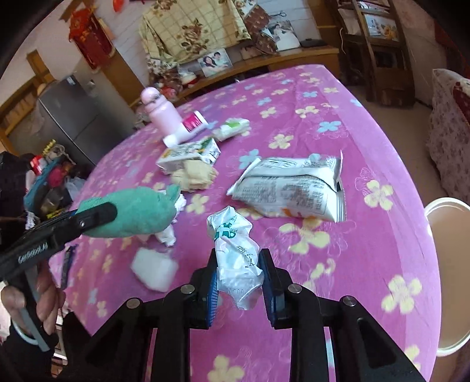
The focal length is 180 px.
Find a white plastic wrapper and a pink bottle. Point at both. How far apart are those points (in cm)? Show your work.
White plastic wrapper: at (240, 277), depth ~ 9.1 cm
Pink bottle: at (164, 114), depth ~ 36.8 cm
Difference across the image ~ 31.7 cm
Depth difference = 36.8 - 9.1 = 27.7 cm
Total distance = sqrt(difference across the image**2 + depth difference**2) = sqrt(31.7**2 + 27.7**2) = 42.1 cm
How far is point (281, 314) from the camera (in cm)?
6.8
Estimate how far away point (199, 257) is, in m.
0.20
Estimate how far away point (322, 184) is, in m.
0.16
